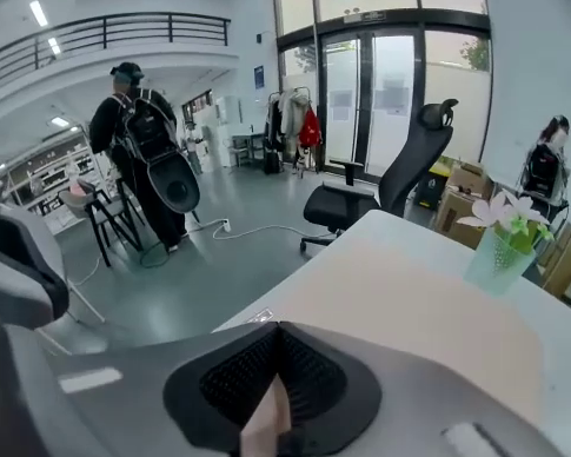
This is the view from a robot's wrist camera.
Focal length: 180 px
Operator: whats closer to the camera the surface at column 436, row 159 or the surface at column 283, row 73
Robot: The surface at column 436, row 159.
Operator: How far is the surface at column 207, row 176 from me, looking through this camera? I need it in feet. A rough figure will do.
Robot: 11 feet.
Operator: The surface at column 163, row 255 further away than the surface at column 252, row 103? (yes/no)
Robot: No.
